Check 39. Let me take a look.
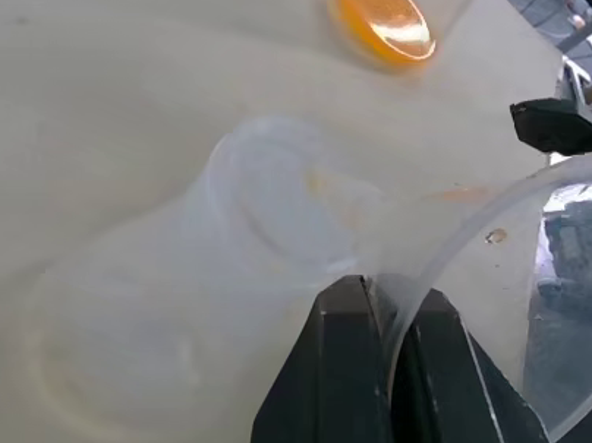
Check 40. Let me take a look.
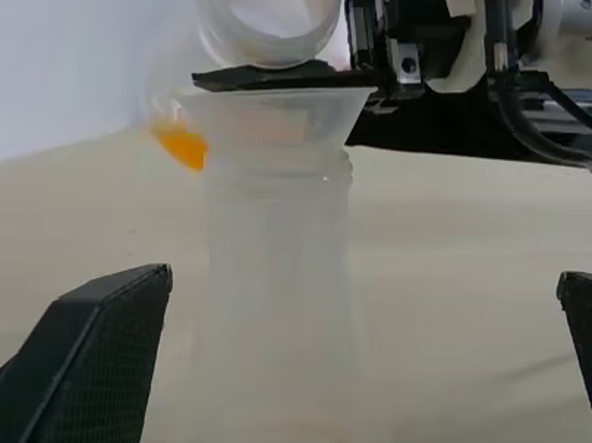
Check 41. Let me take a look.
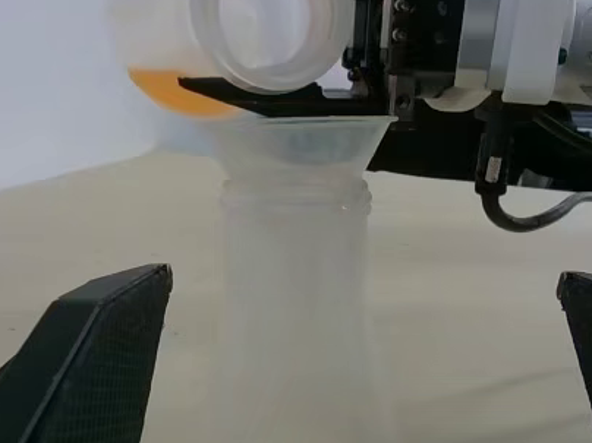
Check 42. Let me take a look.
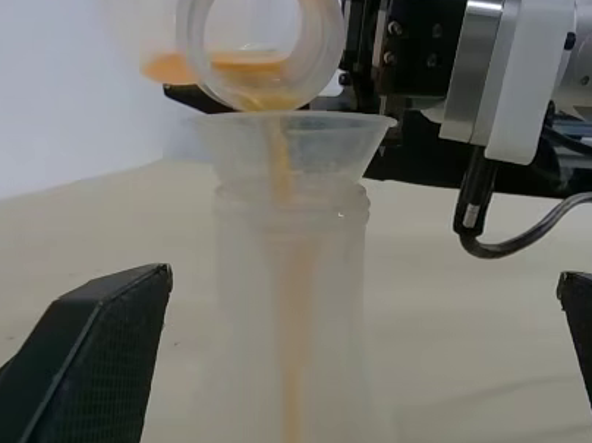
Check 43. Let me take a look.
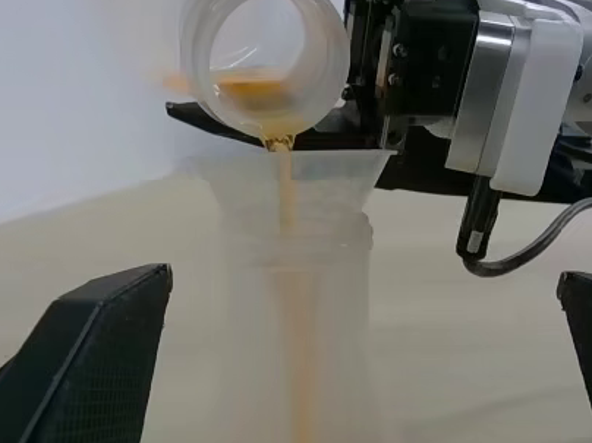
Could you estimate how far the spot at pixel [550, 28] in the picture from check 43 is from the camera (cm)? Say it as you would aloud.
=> sixteen centimetres
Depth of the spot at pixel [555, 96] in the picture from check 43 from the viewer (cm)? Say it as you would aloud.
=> seventeen centimetres
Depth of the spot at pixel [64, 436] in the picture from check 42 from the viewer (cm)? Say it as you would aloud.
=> six centimetres
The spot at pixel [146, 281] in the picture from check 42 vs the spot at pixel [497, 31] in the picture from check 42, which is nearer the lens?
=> the spot at pixel [146, 281] in the picture from check 42
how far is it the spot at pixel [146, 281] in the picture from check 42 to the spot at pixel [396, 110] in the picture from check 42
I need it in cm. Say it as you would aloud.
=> thirteen centimetres
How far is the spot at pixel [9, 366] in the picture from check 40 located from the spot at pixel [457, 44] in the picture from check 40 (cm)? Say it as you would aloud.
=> twenty centimetres
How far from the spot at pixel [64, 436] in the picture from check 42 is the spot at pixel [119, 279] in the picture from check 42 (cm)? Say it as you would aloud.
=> three centimetres
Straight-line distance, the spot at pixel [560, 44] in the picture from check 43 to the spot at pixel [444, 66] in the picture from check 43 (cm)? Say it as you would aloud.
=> three centimetres
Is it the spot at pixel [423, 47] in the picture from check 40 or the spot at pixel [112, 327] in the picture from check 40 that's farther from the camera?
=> the spot at pixel [423, 47] in the picture from check 40
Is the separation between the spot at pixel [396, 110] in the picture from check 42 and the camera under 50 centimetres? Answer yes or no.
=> yes
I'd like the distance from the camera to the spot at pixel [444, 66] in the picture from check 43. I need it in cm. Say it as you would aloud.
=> seventeen centimetres
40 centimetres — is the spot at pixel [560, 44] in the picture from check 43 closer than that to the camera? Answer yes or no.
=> yes
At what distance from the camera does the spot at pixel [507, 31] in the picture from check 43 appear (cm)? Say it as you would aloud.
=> seventeen centimetres
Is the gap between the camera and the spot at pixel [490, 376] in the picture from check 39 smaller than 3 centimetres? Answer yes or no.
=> no
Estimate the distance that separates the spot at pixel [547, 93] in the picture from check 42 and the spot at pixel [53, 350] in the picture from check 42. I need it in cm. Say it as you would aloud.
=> sixteen centimetres
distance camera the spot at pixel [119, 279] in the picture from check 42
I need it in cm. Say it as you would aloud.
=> nine centimetres
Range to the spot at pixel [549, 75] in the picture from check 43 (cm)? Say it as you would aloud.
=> seventeen centimetres
